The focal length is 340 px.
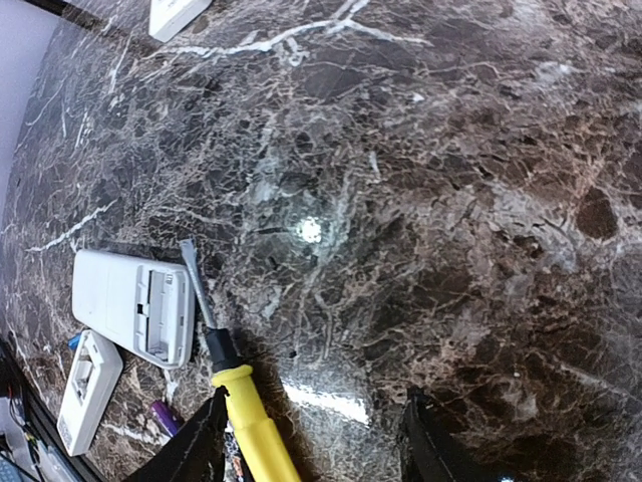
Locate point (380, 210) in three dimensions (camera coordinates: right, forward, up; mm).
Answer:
(26, 125, 12)

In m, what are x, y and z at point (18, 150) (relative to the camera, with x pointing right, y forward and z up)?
(-0.561, 0.476, 0.175)

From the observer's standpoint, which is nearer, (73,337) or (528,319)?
(528,319)

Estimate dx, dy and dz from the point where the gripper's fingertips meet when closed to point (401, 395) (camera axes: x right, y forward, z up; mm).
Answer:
(32, 20, -4)

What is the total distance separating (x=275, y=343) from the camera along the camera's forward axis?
14.2 centimetres

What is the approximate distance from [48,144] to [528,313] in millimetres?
509

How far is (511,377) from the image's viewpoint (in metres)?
0.095

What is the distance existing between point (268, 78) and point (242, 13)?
0.216ft

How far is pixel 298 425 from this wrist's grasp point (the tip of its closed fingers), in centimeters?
4.7

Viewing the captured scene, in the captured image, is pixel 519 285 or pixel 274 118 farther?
pixel 274 118

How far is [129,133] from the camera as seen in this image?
0.225 m

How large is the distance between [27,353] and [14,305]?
101mm

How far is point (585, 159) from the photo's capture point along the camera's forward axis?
89 mm

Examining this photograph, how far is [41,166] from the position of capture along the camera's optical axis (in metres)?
0.354

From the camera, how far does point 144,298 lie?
0.167m

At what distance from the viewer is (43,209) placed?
1.066ft

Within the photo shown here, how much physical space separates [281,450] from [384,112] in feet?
0.471

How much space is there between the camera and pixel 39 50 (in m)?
0.519

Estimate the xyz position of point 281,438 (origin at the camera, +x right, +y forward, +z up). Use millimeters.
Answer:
(-13, 130, -83)

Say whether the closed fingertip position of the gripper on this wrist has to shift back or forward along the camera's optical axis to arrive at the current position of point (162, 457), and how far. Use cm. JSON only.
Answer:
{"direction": "back", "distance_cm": 3.3}

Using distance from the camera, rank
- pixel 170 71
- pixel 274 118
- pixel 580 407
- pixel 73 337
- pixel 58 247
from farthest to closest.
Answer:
1. pixel 58 247
2. pixel 73 337
3. pixel 170 71
4. pixel 274 118
5. pixel 580 407

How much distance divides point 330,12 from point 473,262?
5.33 inches

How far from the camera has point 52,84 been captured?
15.69 inches

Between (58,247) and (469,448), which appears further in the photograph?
(58,247)

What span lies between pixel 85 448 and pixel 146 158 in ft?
0.854

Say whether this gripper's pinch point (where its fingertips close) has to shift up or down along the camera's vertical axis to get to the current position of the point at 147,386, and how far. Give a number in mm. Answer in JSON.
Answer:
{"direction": "down", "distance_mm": 38}

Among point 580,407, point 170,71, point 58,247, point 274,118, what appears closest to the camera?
point 580,407
